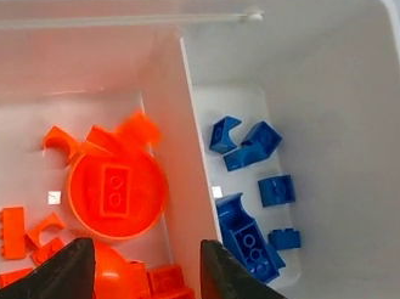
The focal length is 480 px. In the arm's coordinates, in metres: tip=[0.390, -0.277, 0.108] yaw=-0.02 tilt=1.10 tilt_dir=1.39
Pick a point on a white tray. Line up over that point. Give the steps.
White tray: at (351, 82)
Spot straight below the gripper: (109, 260)
Gap right in the picture ~ 0.103 m
Gap up in the picture ~ 0.082 m
Picture right, in the arm's axes = (cos(yaw), sin(yaw)) = (cos(-0.02), sin(-0.02)) = (1.000, -0.020)
Picture up, in the arm's axes = (-sin(yaw), cos(yaw)) = (0.020, 1.000)
Move = gap right * picture right + gap up * picture up = 0.103 * (1.000, -0.020) + 0.082 * (0.020, 1.000) = (0.105, 0.080) m
Target = tip + move = (0.390, -0.277) + (0.105, 0.080) = (0.495, -0.197) m
Distance to move = sqrt(0.105**2 + 0.080**2) = 0.132 m
Lined up before the move (within 0.02 m)? 0.132 >= 0.02, so no
